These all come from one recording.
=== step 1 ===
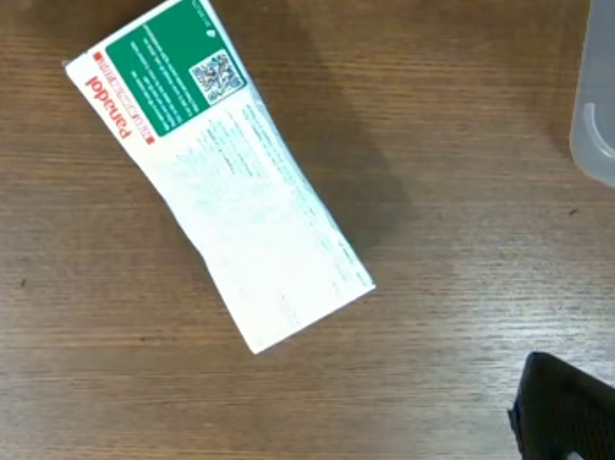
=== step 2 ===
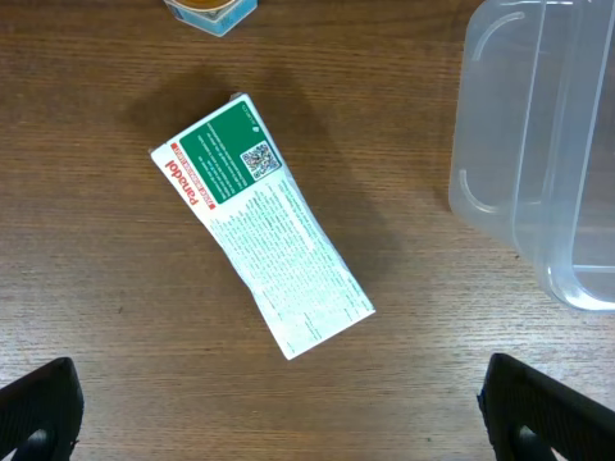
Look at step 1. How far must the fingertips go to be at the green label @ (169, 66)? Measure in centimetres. That's about 11.6cm.
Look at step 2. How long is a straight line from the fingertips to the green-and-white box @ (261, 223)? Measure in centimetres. 10.3cm, roughly.
